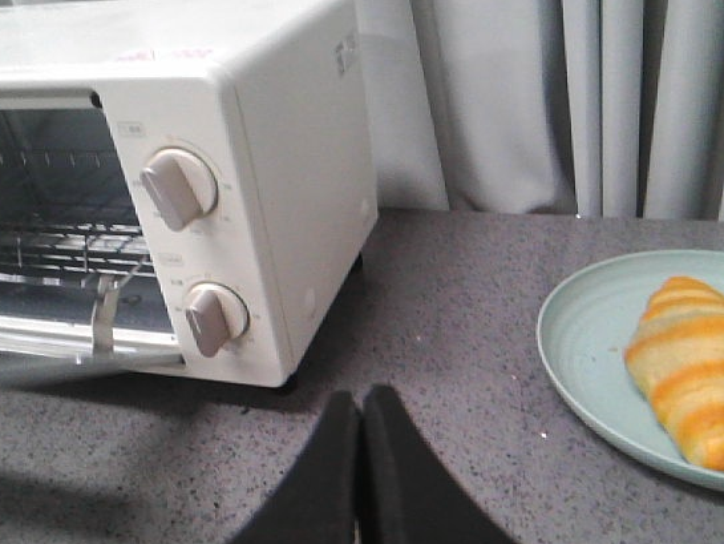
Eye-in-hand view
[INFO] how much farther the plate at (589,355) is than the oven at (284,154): 5.7 cm
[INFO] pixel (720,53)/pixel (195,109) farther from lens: pixel (720,53)
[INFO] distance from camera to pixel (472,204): 61.8 cm
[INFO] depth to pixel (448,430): 37.1 cm
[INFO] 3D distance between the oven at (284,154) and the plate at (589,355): 22.3 cm
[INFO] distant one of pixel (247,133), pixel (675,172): pixel (675,172)
